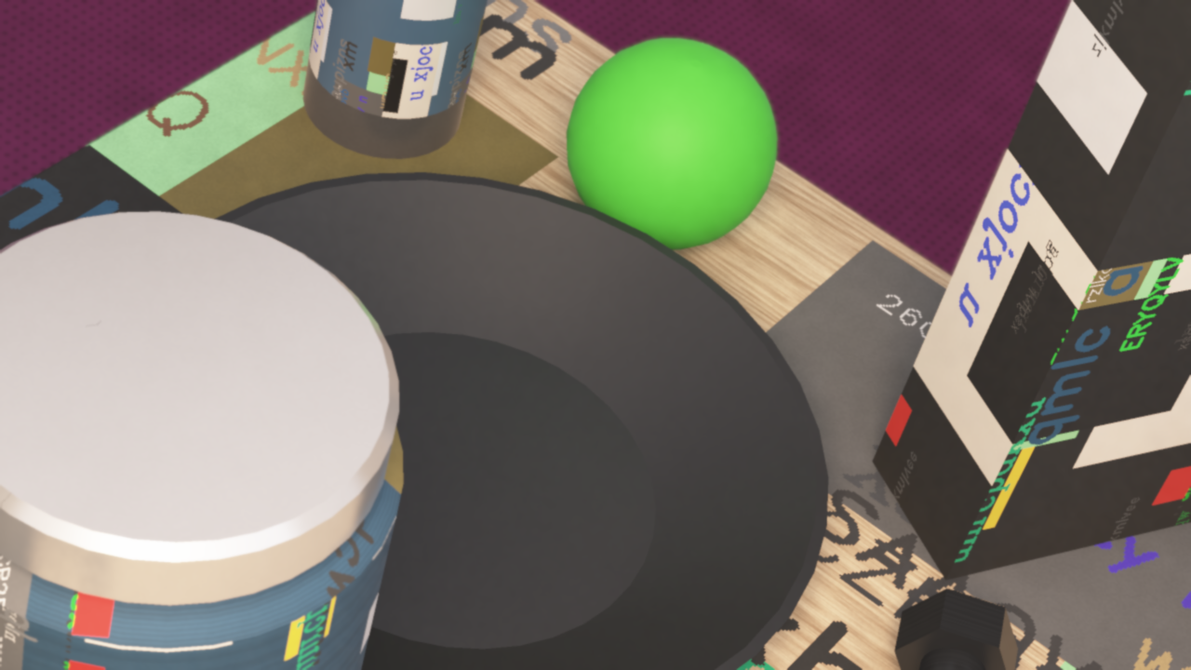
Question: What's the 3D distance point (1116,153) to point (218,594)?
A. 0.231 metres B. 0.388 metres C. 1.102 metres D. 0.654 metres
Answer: A. 0.231 metres

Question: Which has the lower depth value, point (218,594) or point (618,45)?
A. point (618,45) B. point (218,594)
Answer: B. point (218,594)

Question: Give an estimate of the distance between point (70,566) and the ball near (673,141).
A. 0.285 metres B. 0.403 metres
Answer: A. 0.285 metres

